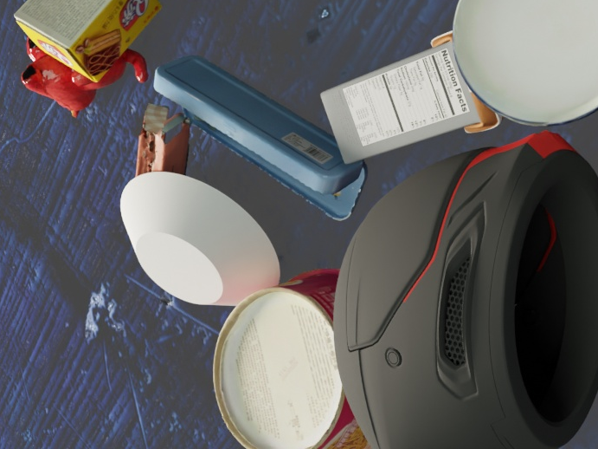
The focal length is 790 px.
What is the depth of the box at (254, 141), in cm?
70.2
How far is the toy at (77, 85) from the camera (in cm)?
83.2
